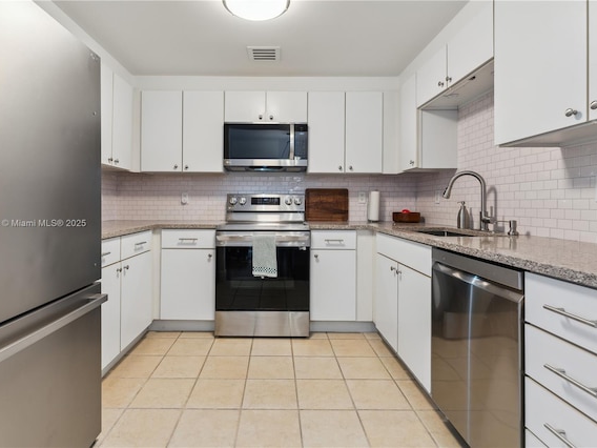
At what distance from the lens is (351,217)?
131 inches

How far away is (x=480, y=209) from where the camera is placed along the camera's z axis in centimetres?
220

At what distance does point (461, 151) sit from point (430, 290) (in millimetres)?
1354

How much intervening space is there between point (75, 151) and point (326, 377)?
1.79 metres

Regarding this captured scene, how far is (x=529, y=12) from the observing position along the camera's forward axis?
139cm

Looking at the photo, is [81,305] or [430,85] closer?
[81,305]

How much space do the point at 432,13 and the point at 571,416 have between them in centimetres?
219

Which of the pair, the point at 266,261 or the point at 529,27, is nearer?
the point at 529,27

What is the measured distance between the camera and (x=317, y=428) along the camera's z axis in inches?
62.6

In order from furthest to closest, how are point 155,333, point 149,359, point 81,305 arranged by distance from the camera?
point 155,333 → point 149,359 → point 81,305

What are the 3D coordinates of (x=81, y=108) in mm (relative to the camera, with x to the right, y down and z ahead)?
(-766, -406, 1161)

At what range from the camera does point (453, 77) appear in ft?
6.79

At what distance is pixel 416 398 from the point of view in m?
1.86

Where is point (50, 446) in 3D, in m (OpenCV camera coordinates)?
(-0.79, 0.71, 1.05)

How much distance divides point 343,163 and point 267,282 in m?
1.25

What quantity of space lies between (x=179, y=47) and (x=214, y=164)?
3.07 feet

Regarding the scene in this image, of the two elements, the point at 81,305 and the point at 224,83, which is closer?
the point at 81,305

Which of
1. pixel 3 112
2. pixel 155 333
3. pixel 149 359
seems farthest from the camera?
pixel 155 333

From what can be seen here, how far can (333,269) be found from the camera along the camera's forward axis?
2.77 m

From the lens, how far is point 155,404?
1.75 m

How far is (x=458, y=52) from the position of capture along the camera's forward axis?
1988 millimetres

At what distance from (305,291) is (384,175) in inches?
56.1

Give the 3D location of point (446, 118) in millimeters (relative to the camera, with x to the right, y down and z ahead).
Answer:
(1140, -818, 2640)
